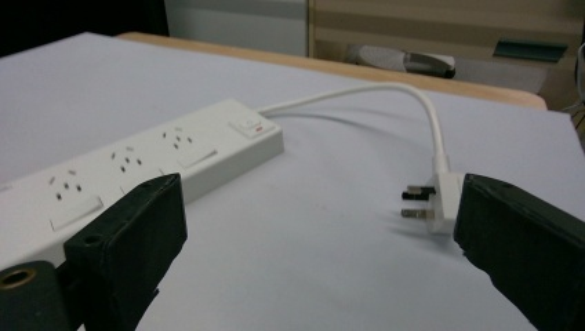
Which has the lower depth value, the plug near [433, 200] or the power strip near [140, 166]?
That's the plug.
Give me the depth of the spot at [144, 299]. Roughly is fine.
7 cm, roughly.
The spot at [222, 84] or the spot at [215, 221]: which one is nearer the camera?
The spot at [215, 221] sits closer.
The spot at [225, 280] or the spot at [472, 229]: which one is farther away from the camera?
The spot at [225, 280] is farther.
Tell me the distance from the viewpoint to the spot at [15, 61]. Roughly is fine.
Estimated at 49 cm.
What is the depth value of the spot at [42, 226]? Roughly is fine.
It's about 19 cm away.
